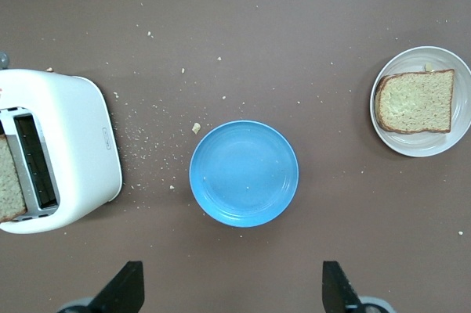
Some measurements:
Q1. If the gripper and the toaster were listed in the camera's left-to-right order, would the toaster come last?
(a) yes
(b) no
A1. b

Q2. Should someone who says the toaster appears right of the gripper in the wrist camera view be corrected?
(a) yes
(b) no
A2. a

